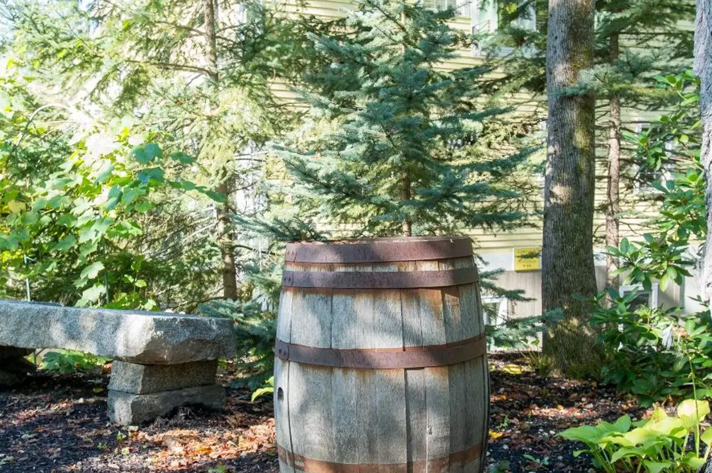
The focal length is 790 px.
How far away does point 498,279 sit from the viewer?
1165cm

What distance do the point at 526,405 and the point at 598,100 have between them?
22.6 feet

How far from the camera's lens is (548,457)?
12.5ft

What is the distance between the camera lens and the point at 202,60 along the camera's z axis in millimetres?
8623

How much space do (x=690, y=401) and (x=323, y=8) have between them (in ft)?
26.3

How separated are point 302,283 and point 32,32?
19.2ft

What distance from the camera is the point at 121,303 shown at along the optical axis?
5993 millimetres

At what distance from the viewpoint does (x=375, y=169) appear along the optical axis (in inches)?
227

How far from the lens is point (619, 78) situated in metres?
5.94

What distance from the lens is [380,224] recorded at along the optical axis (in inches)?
221

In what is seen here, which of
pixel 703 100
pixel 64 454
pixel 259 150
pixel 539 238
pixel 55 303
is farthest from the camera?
pixel 539 238

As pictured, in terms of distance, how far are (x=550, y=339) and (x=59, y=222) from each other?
3.74 m

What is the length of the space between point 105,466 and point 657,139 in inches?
148

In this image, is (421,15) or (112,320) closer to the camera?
(112,320)

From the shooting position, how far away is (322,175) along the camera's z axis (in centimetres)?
549

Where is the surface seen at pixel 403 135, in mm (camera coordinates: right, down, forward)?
(324, -682, 5425)

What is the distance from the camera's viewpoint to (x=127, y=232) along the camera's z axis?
559 centimetres

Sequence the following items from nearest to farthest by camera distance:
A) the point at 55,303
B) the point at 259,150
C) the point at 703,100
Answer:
the point at 703,100 < the point at 55,303 < the point at 259,150

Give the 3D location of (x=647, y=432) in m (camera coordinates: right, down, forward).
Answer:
(1.18, 0.79, 3.11)

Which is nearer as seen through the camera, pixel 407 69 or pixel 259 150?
pixel 407 69

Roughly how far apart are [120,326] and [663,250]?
10.2 ft

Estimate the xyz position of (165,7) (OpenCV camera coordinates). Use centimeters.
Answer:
(-184, -220, 785)

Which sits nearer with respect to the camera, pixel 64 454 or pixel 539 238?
pixel 64 454
